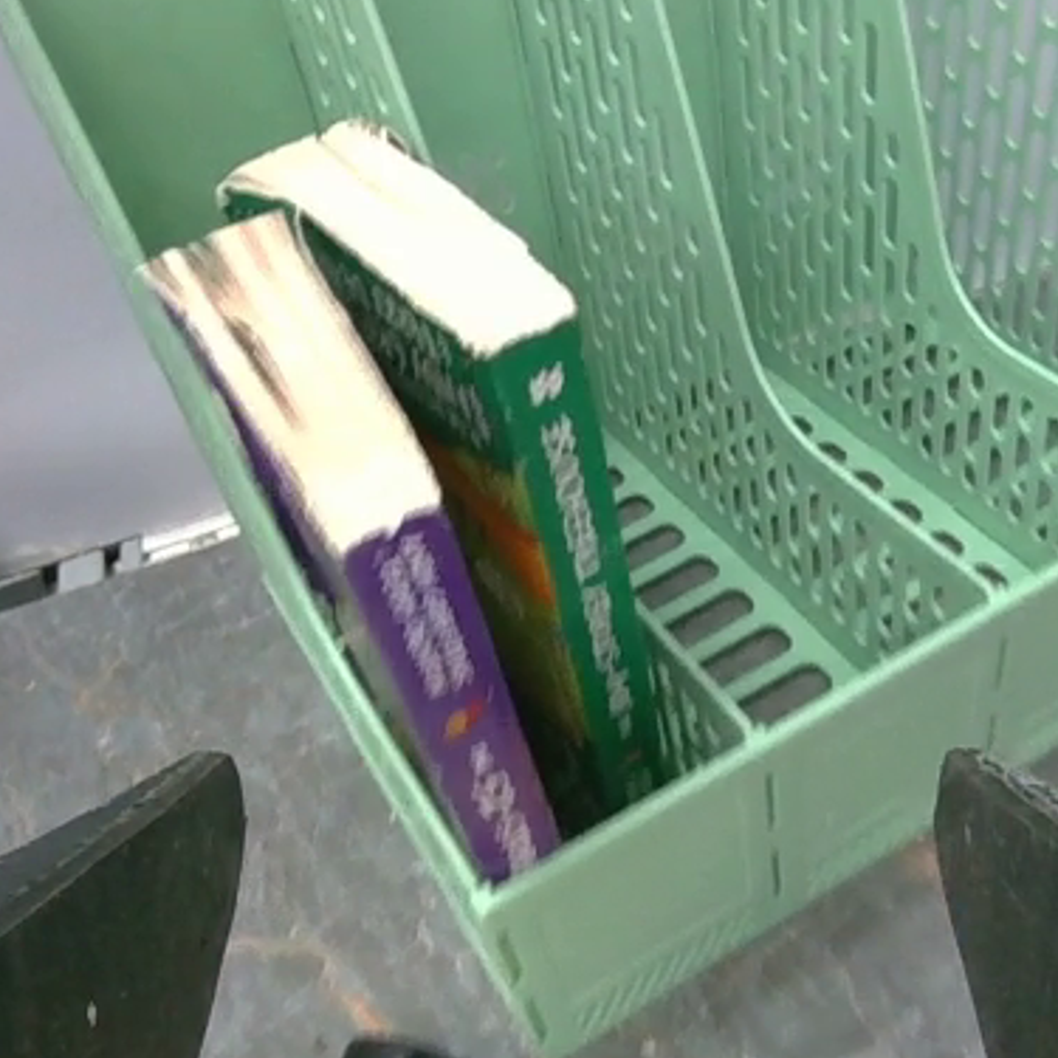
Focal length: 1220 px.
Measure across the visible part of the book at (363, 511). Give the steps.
Actual size ≈ 16.1 cm
Edge pixels: (214, 236), (549, 853)
Apparent size = √((549 - 214)² + (853 - 236)²) = 702 px
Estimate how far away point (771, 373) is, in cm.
55.9
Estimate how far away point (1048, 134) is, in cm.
44.5
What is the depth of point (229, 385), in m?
0.241
